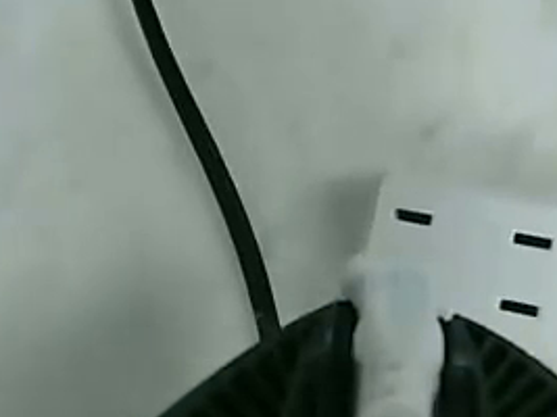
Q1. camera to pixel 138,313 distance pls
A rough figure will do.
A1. About 8 inches from the camera.

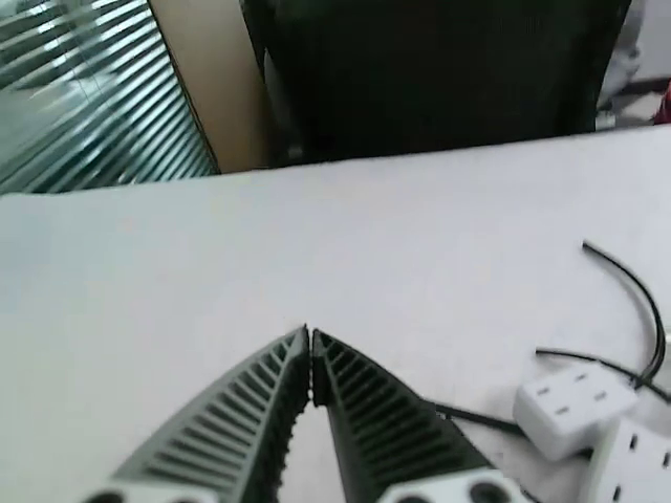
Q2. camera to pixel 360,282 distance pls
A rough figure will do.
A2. About 11 inches from the camera.

